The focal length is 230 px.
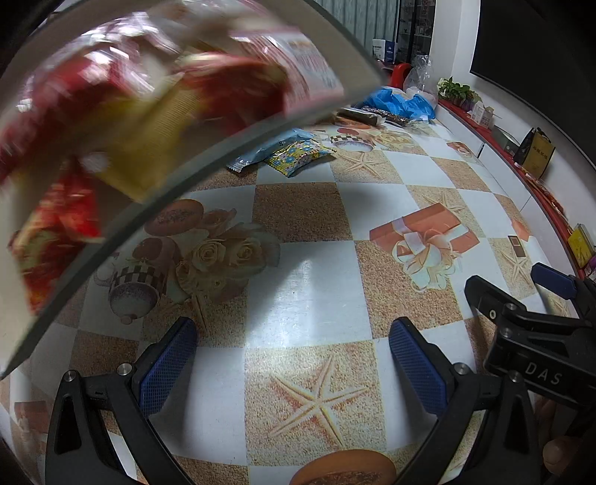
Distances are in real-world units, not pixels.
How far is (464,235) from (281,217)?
148mm

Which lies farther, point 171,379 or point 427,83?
point 427,83

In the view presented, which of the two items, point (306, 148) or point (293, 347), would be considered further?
point (306, 148)

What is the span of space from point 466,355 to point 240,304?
0.445ft

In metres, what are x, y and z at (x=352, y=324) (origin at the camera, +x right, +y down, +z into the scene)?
(0.031, 0.036, 0.112)

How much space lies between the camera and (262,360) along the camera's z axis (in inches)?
3.99

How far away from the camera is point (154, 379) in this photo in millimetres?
64

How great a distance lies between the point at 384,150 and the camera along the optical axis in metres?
0.215

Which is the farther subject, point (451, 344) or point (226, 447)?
point (451, 344)

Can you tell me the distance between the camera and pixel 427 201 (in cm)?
16.8

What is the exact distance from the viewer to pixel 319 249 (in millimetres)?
139

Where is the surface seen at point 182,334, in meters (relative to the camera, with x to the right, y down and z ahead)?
(-0.050, 0.036, 0.092)

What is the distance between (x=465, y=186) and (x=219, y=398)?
0.277 meters

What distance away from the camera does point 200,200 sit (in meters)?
0.167

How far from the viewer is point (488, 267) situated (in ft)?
0.425

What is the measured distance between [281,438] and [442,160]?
0.301 metres

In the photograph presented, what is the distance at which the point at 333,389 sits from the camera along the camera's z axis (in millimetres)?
92
